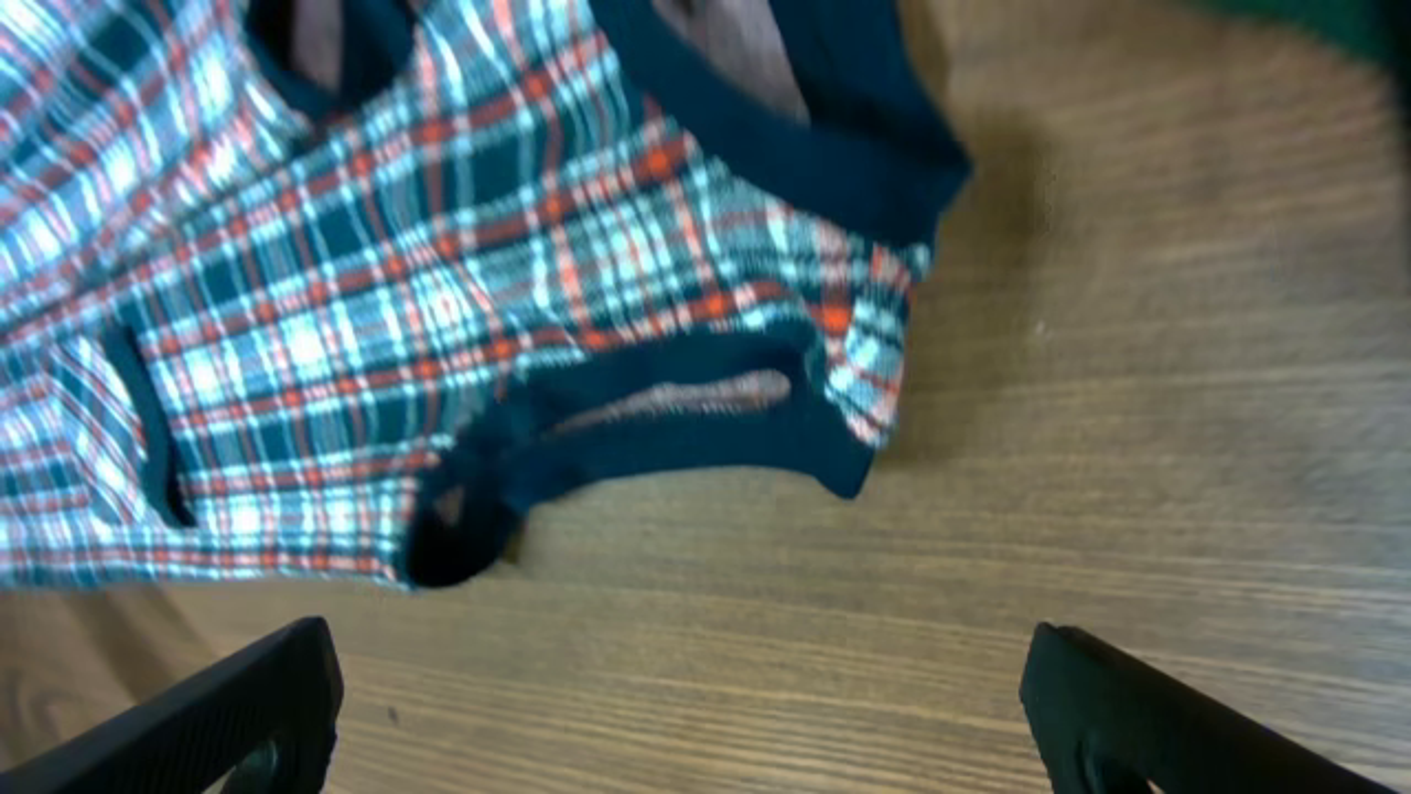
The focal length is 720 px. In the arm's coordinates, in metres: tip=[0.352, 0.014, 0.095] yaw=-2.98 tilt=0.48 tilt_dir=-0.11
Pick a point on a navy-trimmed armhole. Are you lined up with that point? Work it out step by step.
Navy-trimmed armhole: at (120, 340)
Going straight down, the gripper lands at: (855, 457)
Error right in the image ≈ -0.386 m
Error up in the image ≈ -0.021 m (measured parallel to the ground, though from here the point appears above the landing spot)
Image right, in the arm's axes = (cos(yaw), sin(yaw)) = (cos(-2.98), sin(-2.98)) = (-0.987, -0.161)
Image up, in the arm's axes = (-sin(yaw), cos(yaw)) = (0.161, -0.987)
Move = error right × image right + error up × image up = -0.386 × (-0.987, -0.161) + (-0.021) × (0.161, -0.987) = (0.378, 0.083) m
Goal = tip + move = (0.352, 0.014) + (0.378, 0.083) = (0.730, 0.097) m
Distance to move = √(0.378² + 0.083²) = 0.387 m
Lined up (within 0.02 m)? 0.387 ≥ 0.02, so no
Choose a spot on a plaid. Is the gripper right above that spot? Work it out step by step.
Plaid: at (501, 230)
Going straight down, the gripper lands at: (855, 457)
Error right in the image ≈ -0.114 m
Error up in the image ≈ 0.045 m
Image right, in the arm's axes = (cos(yaw), sin(yaw)) = (cos(-2.98), sin(-2.98)) = (-0.987, -0.161)
Image up, in the arm's axes = (-sin(yaw), cos(yaw)) = (0.161, -0.987)
Move = error right × image right + error up × image up = -0.114 × (-0.987, -0.161) + 0.045 × (0.161, -0.987) = (0.120, -0.026) m
Goal = tip + move = (0.352, 0.014) + (0.120, -0.026) = (0.472, -0.012) m
Distance to move = √(0.120² + (-0.026)²) = 0.123 m
Lined up (within 0.02 m)? 0.123 ≥ 0.02, so no
